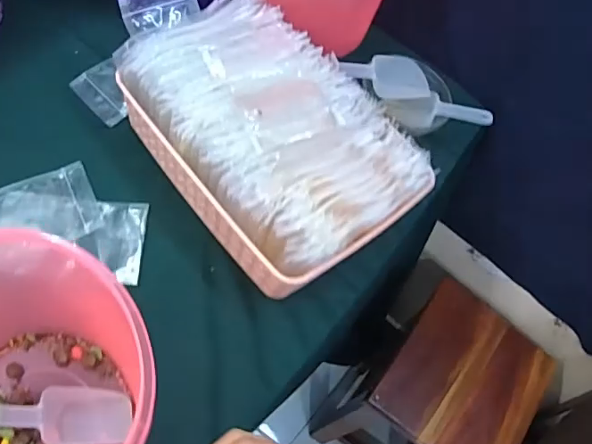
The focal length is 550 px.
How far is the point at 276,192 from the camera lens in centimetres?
50.9

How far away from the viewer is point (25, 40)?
0.67m

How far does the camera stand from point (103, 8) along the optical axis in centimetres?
71.5

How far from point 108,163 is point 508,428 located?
776mm

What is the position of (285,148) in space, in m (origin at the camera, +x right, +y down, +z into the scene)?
(-0.011, -0.072, 0.529)

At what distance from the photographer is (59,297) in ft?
1.63

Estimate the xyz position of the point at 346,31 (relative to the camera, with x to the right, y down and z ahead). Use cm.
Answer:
(7.4, -26.9, 74.2)

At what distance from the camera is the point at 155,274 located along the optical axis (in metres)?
0.55

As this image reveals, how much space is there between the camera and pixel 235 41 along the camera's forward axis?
1.897 feet

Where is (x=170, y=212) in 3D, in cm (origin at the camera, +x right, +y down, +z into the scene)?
(-13.5, -1.0, 58.3)

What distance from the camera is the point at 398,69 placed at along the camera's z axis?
67.7cm

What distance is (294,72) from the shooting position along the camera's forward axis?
1.875 ft

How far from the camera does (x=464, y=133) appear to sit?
0.72 meters

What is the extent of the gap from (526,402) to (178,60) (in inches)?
31.79
